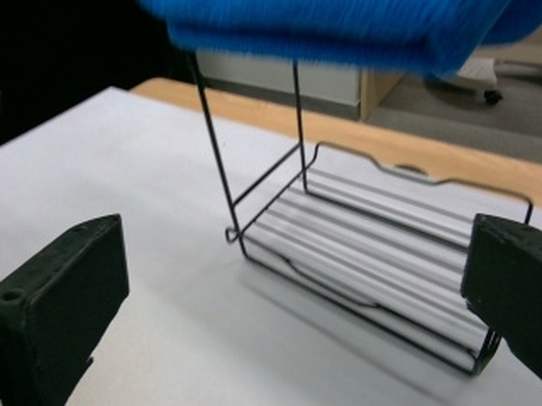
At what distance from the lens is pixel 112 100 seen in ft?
2.110

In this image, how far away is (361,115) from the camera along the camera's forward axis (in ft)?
5.459

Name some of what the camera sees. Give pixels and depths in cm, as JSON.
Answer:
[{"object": "rack", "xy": [375, 254], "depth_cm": 32.7}]

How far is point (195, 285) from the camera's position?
0.324m

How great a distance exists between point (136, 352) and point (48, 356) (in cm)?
25.0

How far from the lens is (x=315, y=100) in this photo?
1.766m

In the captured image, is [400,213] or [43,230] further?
[43,230]

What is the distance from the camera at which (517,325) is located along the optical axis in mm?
76

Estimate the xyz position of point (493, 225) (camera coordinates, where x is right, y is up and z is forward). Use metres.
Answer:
(0.049, -0.005, 0.082)

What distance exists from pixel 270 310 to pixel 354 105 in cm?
151.5

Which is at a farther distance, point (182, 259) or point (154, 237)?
point (154, 237)

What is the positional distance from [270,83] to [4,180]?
5.028 ft

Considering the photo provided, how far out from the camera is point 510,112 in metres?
1.547

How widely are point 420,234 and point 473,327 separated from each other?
0.092 metres

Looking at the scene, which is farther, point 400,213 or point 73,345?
point 400,213

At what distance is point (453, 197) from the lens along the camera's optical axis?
0.368 meters

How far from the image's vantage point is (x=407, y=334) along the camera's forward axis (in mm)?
270

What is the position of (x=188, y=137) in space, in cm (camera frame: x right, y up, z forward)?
(-11.6, 9.2, 51.6)
